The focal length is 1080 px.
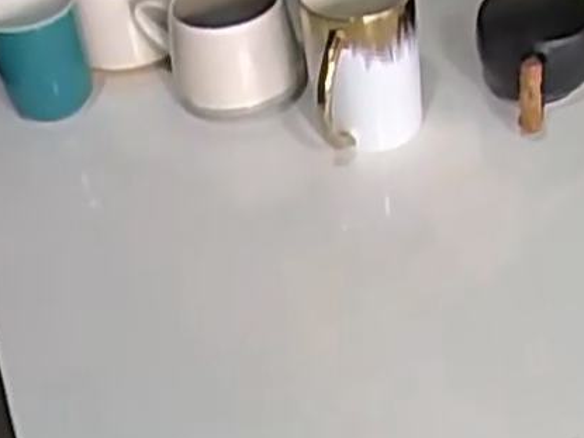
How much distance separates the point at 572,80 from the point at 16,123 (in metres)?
0.381

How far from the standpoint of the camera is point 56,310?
77.0 centimetres

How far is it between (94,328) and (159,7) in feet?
0.744

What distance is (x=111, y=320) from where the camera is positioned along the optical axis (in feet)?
2.497

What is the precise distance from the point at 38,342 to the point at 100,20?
231 mm

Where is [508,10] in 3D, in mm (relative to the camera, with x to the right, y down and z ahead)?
(143, -138, 705)

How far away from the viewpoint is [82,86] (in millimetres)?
814

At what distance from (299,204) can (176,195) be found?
0.290 feet

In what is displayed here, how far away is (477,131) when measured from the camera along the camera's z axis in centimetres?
73.5

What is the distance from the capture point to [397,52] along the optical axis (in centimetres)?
65.3

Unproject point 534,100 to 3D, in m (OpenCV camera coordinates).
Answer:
(0.150, -0.073, 0.660)

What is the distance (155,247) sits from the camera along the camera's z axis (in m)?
0.763

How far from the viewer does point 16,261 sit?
774 mm

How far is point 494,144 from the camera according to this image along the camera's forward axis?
726mm

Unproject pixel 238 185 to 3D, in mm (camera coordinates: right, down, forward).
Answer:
(-36, -23, 737)

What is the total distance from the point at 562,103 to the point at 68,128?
337 millimetres

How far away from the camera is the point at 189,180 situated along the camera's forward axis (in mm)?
746

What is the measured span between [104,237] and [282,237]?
0.424ft
